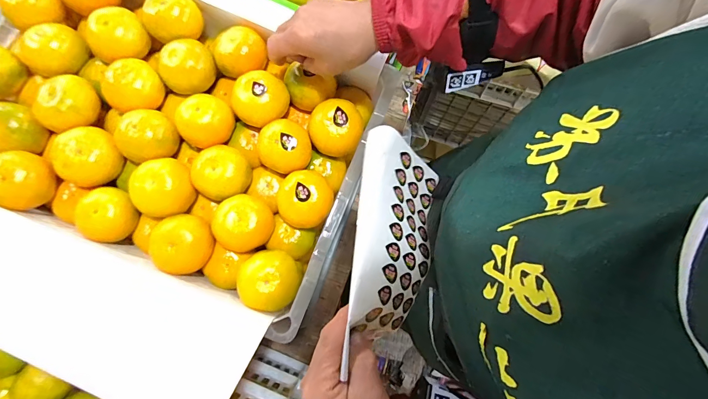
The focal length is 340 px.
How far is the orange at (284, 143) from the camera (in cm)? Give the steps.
Opposite edges: (285, 118), (285, 174)
Real size ≈ 6.9 cm
Size in the image = 174 - 118 = 56 px
Distance = focal length * real size / size in the image = 340 * 6.9 / 56 = 41.9 cm
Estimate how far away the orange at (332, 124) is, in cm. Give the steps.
Opposite edges: (337, 98), (337, 158)
Real size ≈ 7.5 cm
Size in the image = 158 - 98 = 60 px
Distance = focal length * real size / size in the image = 340 * 7.5 / 60 = 42.5 cm
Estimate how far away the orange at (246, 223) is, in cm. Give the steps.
Opposite edges: (210, 223), (274, 223)
Real size ≈ 7.6 cm
Size in the image = 274 - 210 = 64 px
Distance = focal length * real size / size in the image = 340 * 7.6 / 64 = 40.4 cm
